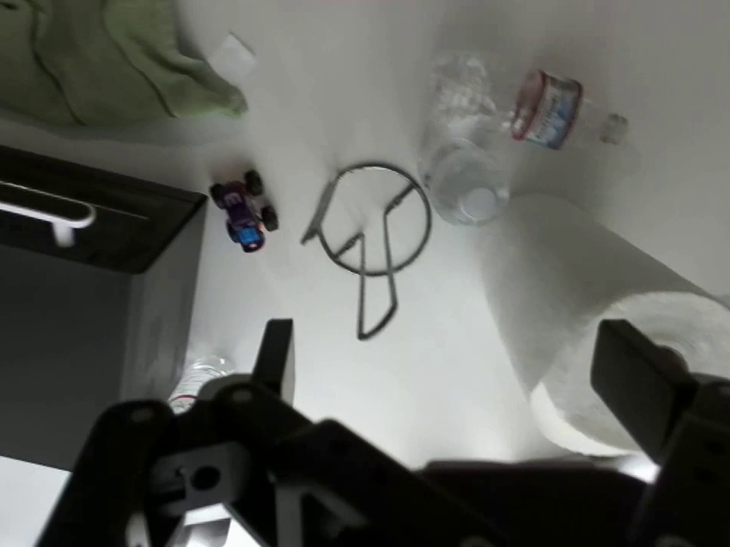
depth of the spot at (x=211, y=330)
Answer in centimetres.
~66.2 centimetres

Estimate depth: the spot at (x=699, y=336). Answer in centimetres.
~34.9 centimetres

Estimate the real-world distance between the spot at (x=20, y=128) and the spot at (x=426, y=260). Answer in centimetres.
~45.9 centimetres

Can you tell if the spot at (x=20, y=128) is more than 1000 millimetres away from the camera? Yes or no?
no

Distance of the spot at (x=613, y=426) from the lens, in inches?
~15.2 inches

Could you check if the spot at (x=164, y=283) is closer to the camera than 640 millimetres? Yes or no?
yes

